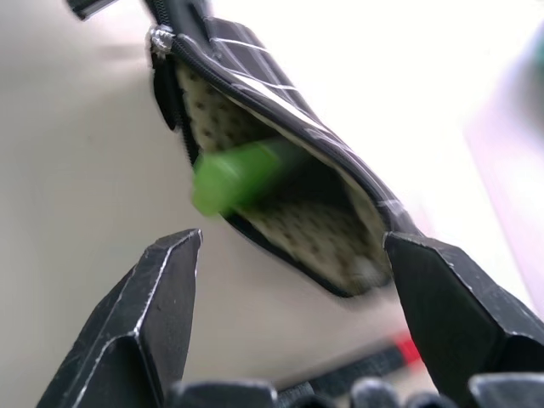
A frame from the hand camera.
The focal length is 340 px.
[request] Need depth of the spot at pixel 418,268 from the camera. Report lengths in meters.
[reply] Approx. 0.082 m
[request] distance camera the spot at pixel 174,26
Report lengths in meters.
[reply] Approx. 0.151 m
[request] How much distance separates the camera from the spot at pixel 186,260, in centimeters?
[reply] Approx. 8.6 cm
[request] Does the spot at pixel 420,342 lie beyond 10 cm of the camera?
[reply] Nope
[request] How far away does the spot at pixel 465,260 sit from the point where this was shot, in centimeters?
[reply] Approx. 7.3 cm
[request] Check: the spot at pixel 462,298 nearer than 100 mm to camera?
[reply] Yep
